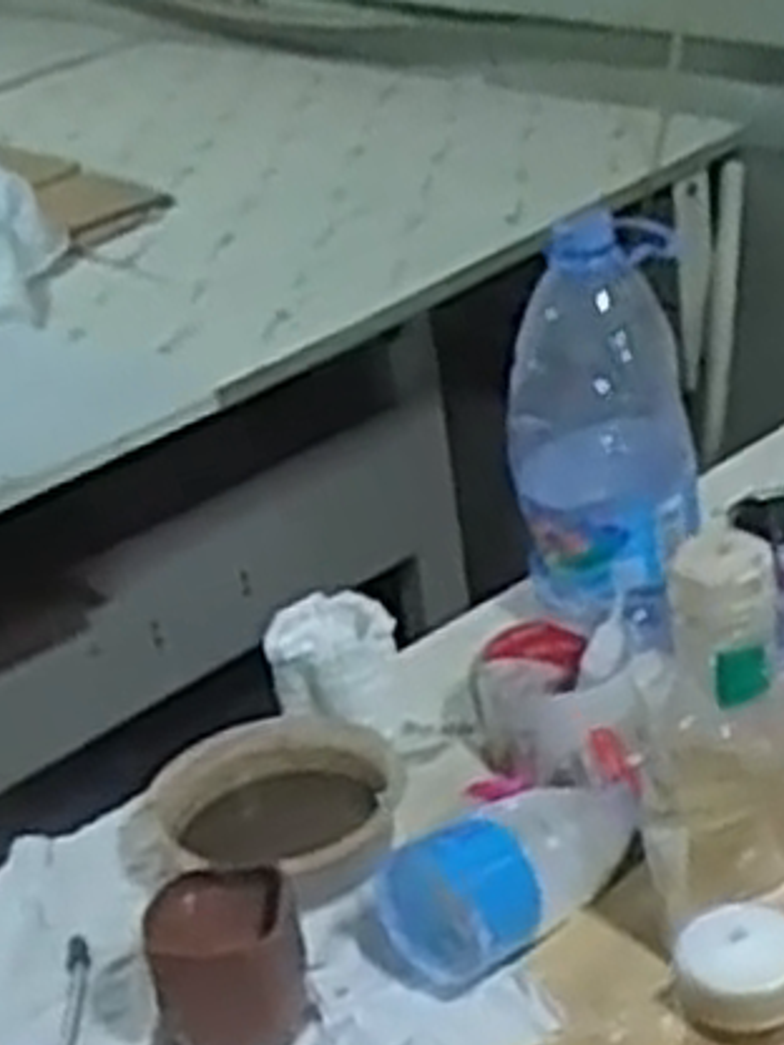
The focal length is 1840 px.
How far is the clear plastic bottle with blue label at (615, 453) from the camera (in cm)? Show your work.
Opposite edges: (595, 208), (643, 647)
Real size ≈ 24.6 cm
Size in pixels = sqrt((643 - 595)^2 + (647 - 208)^2) = 442 px
Distance from the camera = focal length * real size / size in pixels = 1840 * 24.6 / 442 = 102.4 cm
